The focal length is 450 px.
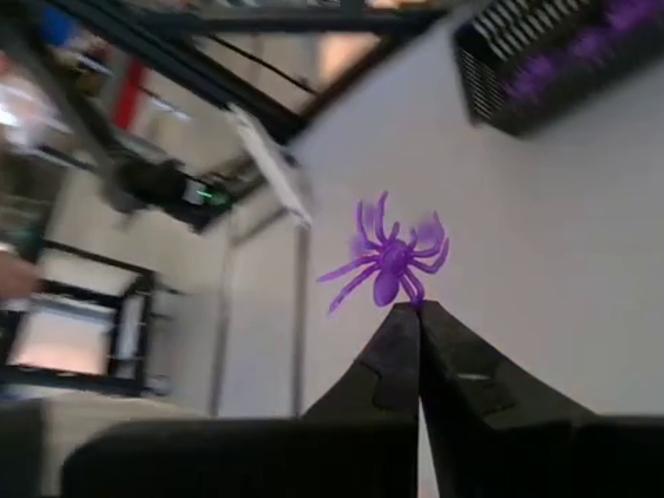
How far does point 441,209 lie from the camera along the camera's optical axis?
0.369m

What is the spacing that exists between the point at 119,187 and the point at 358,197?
361 millimetres

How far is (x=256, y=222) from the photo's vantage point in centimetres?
61.1

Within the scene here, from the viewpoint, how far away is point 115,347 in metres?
2.452

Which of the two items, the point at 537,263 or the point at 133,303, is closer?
the point at 537,263

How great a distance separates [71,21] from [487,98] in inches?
15.05

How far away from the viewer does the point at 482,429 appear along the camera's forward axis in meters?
0.059

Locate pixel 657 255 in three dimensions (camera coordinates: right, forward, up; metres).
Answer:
(0.182, 0.236, -0.003)

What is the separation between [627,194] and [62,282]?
2977 mm

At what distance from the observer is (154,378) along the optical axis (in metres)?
2.444

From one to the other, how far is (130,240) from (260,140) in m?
3.508

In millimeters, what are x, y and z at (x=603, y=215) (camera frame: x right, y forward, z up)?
(169, 266, 21)

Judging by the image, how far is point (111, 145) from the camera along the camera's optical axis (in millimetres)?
650

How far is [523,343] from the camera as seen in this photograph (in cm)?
27.8

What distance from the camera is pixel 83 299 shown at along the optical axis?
2.699 meters

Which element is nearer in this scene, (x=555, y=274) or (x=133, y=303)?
(x=555, y=274)

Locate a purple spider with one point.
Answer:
[388, 260]

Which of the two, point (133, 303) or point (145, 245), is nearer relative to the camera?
point (133, 303)
